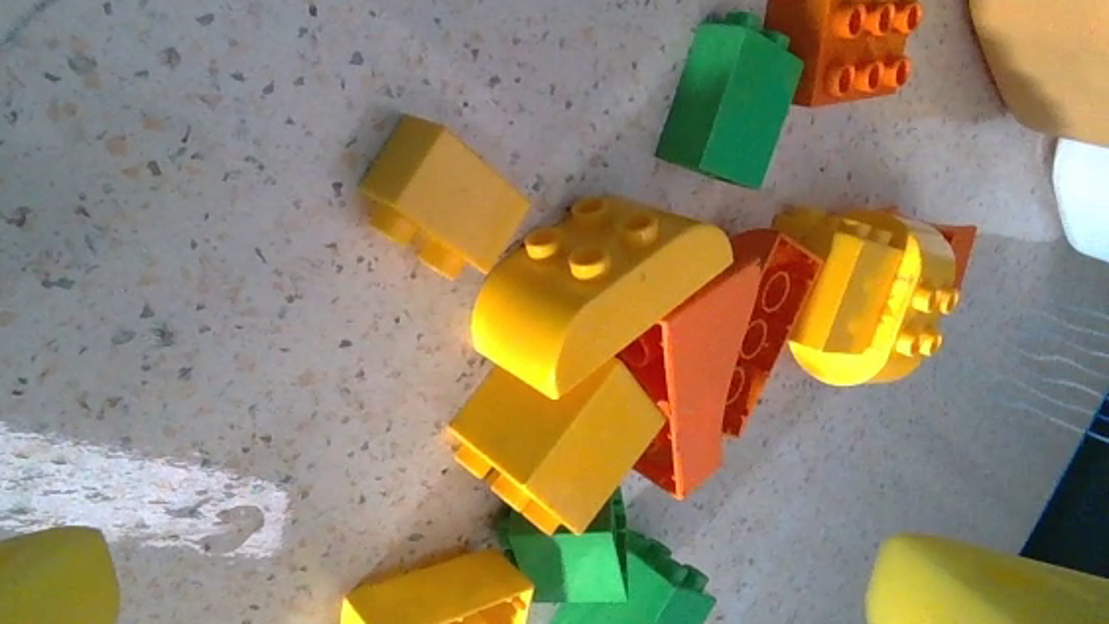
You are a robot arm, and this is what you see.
- real length of the yellow brick at <442, 201>? In cm, please. Just the number.
= 3.4
- How wide does the hand have to open to take the yellow brick at <442, 201>? In cm, please. Just the number.
= 2.2
- In this image, which is closer: the orange brick at <848, 34> or the yellow brick at <442, 201>?
= yellow brick
- How far does the green brick at <739, 81> lie from the point of view of this shot? In cm, please. Just the number.
= 20.1
